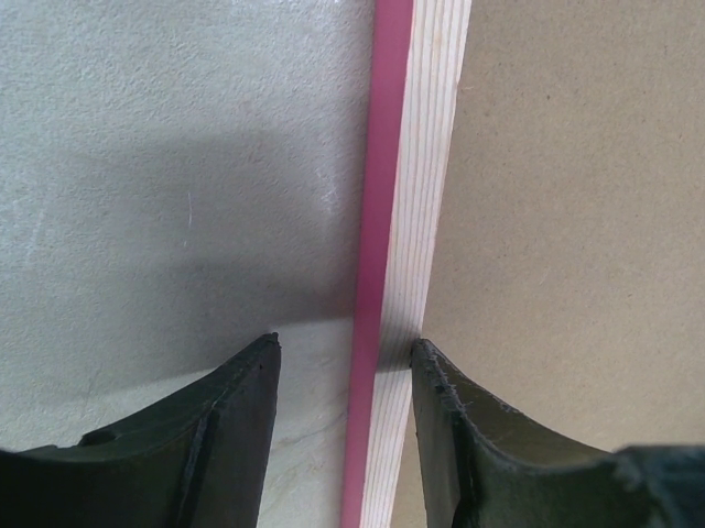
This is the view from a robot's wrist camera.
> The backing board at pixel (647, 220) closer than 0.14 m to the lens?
no
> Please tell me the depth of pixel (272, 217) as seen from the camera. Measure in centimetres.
around 13.0 cm
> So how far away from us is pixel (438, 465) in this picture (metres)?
around 0.093 m
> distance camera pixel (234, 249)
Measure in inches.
around 5.1 in
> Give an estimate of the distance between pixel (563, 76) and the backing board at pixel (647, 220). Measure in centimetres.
around 8.4 cm
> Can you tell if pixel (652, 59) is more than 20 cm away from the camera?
no
